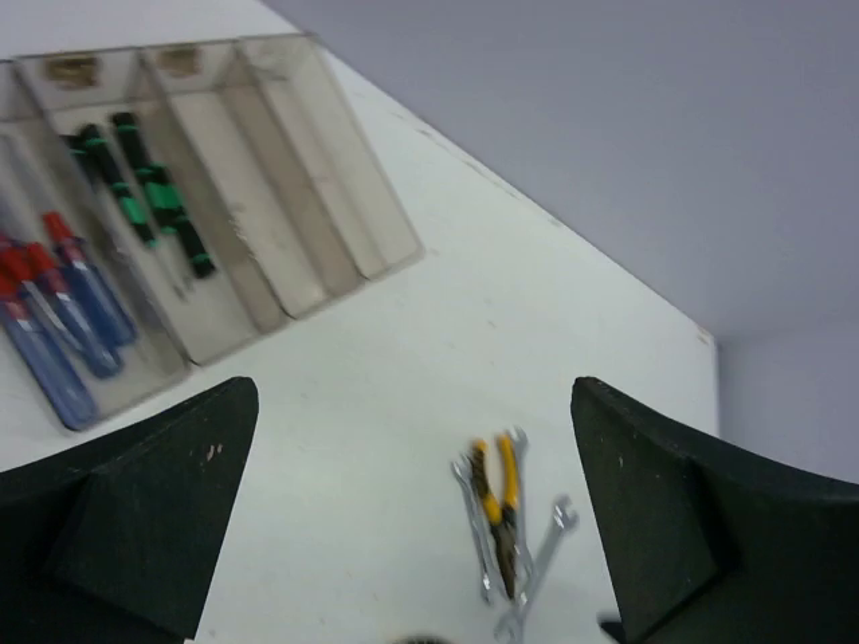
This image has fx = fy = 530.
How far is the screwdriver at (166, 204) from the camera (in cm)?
40.3
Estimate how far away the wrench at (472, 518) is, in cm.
51.8
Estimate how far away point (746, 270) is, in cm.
77.8
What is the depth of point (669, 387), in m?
0.820
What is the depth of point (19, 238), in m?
0.352
